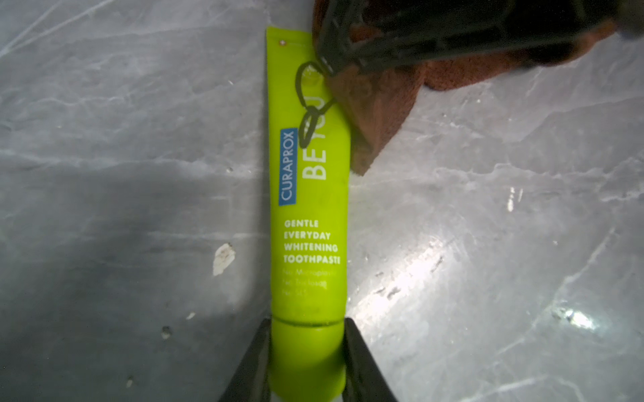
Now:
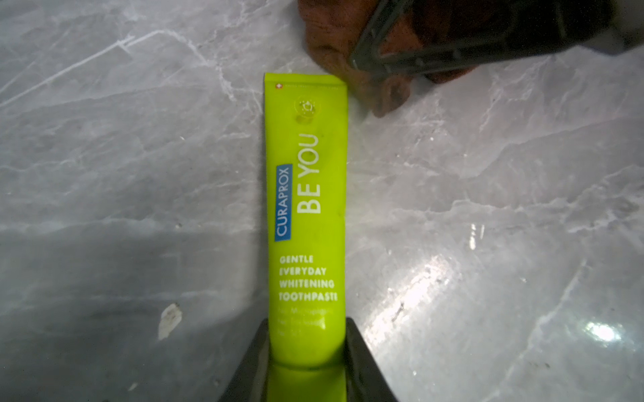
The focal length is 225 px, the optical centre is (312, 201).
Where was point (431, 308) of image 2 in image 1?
[468, 262]
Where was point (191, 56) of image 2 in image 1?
out of view
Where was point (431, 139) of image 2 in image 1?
[477, 101]
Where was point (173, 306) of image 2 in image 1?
[226, 245]
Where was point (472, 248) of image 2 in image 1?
[510, 210]
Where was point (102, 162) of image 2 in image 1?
[151, 101]
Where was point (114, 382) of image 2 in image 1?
[173, 311]
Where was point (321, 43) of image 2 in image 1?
moved
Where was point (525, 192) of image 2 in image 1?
[564, 160]
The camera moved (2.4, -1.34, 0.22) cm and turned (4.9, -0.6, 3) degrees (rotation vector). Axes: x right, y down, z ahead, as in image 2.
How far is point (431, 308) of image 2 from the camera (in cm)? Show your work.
In image 1: (468, 262)
Lens distortion: small, but non-square pixels can throw off triangulation
Estimated depth ≈ 10.5 cm
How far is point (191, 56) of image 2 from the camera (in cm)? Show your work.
In image 1: out of view, so can't triangulate
Estimated depth ≈ 12.4 cm
